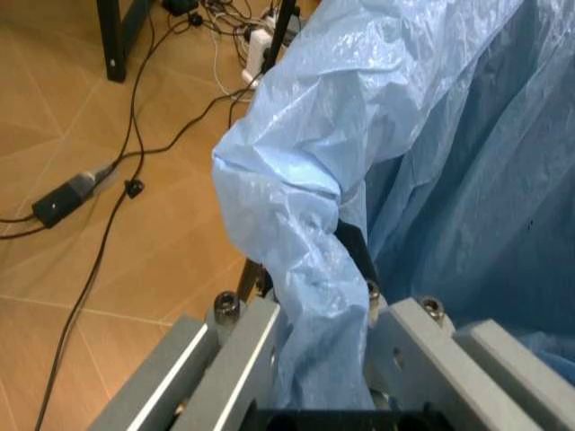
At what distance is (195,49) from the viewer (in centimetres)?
125.4

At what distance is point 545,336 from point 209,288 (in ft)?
2.295

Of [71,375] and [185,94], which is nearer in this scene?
[71,375]

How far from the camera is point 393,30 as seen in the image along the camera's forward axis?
0.101 m

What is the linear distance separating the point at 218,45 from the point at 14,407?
3.850ft

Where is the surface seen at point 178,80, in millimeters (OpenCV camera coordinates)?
(-419, -401, 1127)

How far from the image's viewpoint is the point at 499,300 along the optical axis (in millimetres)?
182

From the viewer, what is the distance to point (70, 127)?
88.2 centimetres

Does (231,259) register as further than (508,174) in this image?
Yes

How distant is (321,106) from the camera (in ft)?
0.316

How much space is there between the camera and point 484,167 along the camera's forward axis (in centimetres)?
16.0

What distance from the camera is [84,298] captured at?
26.23 inches

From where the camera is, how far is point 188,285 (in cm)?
75.3

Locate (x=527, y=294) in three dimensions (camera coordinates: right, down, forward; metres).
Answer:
(0.144, 0.034, 0.172)

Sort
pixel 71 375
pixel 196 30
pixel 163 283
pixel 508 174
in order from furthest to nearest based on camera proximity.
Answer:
pixel 196 30, pixel 163 283, pixel 71 375, pixel 508 174

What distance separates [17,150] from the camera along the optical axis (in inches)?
31.34

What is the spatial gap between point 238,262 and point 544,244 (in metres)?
0.727

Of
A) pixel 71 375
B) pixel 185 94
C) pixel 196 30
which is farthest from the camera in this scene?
pixel 196 30

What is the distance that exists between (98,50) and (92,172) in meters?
0.490

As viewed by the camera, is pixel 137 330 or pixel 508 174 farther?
pixel 137 330

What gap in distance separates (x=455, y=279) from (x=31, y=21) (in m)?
1.472

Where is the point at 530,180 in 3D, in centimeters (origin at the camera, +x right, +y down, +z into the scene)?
(13.1, -1.5, 15.5)

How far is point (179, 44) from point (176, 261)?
813mm
